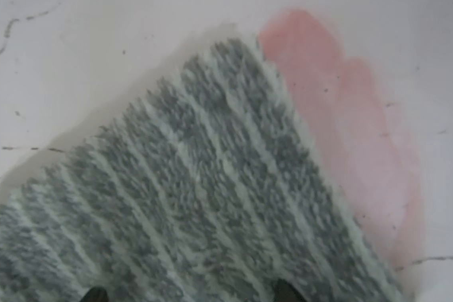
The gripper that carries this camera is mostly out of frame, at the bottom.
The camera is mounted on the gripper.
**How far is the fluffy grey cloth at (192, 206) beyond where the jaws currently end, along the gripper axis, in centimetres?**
Around 1.7 centimetres

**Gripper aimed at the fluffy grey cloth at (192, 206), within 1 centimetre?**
No

